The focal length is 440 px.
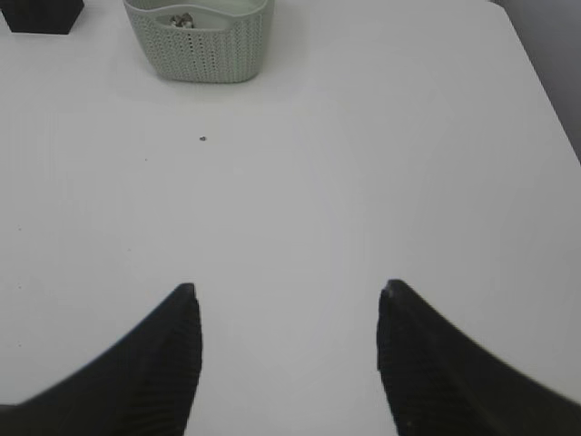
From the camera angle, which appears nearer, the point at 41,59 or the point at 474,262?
the point at 474,262

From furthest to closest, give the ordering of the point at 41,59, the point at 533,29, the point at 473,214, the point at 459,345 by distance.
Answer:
the point at 533,29
the point at 41,59
the point at 473,214
the point at 459,345

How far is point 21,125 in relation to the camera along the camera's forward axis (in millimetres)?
457

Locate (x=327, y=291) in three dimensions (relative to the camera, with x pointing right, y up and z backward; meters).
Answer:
(0.028, -0.073, -0.360)

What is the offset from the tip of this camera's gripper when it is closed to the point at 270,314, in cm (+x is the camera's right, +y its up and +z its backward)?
(-1.5, -6.3, -22.5)

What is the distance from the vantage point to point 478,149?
1.512 feet

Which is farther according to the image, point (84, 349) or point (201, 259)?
point (201, 259)

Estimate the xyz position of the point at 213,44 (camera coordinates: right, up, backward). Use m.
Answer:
(-0.080, 0.158, -0.454)

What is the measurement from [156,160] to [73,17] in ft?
0.907

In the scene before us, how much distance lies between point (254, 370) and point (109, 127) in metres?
0.291

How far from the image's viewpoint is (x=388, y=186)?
42.7cm

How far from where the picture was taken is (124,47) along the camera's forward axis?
544mm

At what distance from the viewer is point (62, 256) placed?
370 millimetres

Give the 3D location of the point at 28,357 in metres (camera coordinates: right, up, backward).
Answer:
(-0.188, -0.112, -0.321)

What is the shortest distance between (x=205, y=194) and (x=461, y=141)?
0.269m

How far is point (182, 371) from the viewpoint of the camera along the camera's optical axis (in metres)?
0.099

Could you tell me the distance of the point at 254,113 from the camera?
48.2 centimetres

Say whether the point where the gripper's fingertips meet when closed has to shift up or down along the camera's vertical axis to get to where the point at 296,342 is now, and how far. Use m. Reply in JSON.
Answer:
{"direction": "down", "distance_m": 0.081}

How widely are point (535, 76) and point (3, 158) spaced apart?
23.03 inches

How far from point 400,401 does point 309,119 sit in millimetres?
401

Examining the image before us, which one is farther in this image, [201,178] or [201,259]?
[201,178]

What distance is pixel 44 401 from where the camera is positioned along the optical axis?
0.069 m

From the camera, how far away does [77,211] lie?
39.7cm

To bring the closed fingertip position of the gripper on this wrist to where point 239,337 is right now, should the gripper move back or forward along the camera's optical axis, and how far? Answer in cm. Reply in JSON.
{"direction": "forward", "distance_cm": 21.4}

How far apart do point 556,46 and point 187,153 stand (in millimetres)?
499

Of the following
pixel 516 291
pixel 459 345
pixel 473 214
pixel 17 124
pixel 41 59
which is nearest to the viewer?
pixel 459 345

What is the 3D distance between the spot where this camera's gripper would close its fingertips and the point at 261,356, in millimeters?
225
